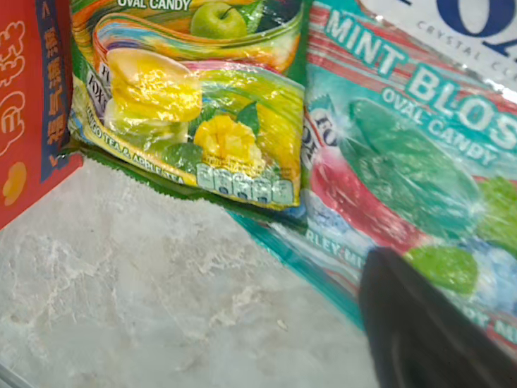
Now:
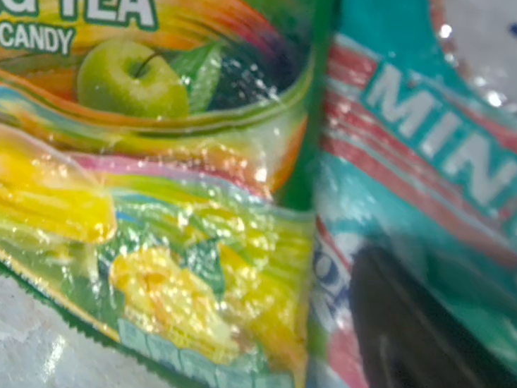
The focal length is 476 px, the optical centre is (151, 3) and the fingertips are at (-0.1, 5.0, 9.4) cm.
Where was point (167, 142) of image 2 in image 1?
[234, 49]
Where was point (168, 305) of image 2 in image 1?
[228, 146]
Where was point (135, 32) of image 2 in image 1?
out of view
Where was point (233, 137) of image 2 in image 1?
[266, 44]
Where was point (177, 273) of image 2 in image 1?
[234, 126]
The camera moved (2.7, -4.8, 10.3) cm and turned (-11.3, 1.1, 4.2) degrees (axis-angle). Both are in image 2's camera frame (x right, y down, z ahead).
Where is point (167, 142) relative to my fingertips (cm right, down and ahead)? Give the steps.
Same point in image 1: (234, 49)
Lens distortion: small
Corrected for the turn = (234, 49) rotated by (11.3, -1.1, -4.2) degrees = (224, -51)
Disparity in y = -51 − 142 = -193 px
Pixels from centre = -51 − 3 = -54 px
Depth = (focal length × move down − pixels from centre × move ahead) ÷ disparity = (476 × (-4.8) − (-54) × 10.3) ÷ (-193) = (-2284.8 − (-556.2)) ÷ (-193) = -1728.6 ÷ (-193) = 9.0 cm
Right of the camera ≈ 0.3 cm
Down from the camera ≈ 2.4 cm
Offset = (right, down, depth) − fingertips = (0.3, 2.4, 9.0) − (-0.1, 5.0, 9.4) = (0.4, -2.6, -0.4) cm
Between the fingers? no
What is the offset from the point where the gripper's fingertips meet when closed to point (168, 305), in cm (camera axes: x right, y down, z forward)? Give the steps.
Same point in image 1: (228, 146)
Lens distortion: small
Corrected for the turn = (228, 146) rotated by (11.3, -1.1, -4.2) degrees = (222, 43)
Disparity in y = 43 − 305 = -262 px
Pixels from centre = 43 − 3 = 40 px
Depth = (focal length × move down − pixels from centre × move ahead) ÷ disparity = (476 × (-4.8) − 40 × 10.3) ÷ (-262) = (-2284.8 − 412) ÷ (-262) = -2696.8 ÷ (-262) = 10.3 cm
Right of the camera ≈ 0.4 cm
Down from the camera ≈ 6.1 cm
Offset = (right, down, depth) − fingertips = (0.4, 6.1, 10.3) − (-0.1, 5.0, 9.4) = (0.5, 1.1, 0.9) cm
Between the fingers? maybe
